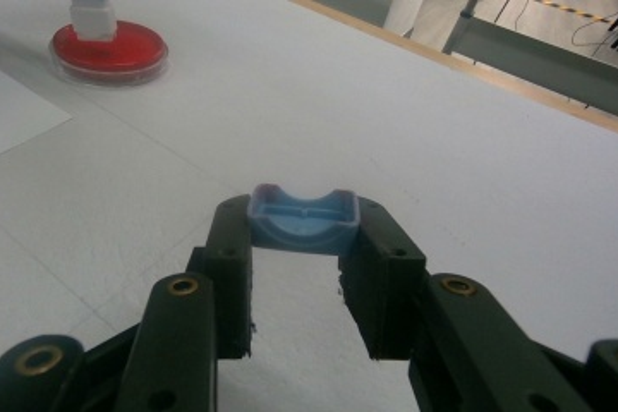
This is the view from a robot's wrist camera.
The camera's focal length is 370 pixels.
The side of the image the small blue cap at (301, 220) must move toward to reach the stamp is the left.
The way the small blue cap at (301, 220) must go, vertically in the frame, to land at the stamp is up.
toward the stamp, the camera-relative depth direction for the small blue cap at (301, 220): farther
